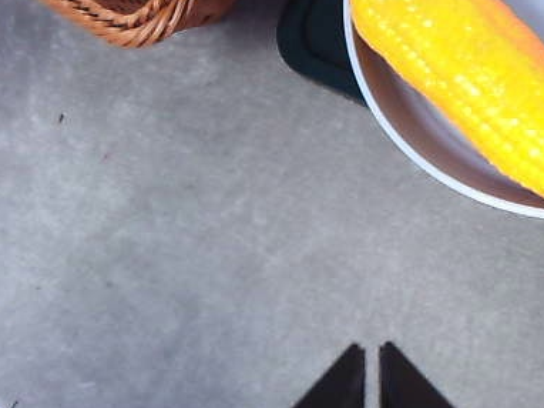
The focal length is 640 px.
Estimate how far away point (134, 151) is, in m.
0.34
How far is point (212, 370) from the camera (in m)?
0.30
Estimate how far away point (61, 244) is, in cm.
34.4
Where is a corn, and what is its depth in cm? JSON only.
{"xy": [445, 32], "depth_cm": 23.3}
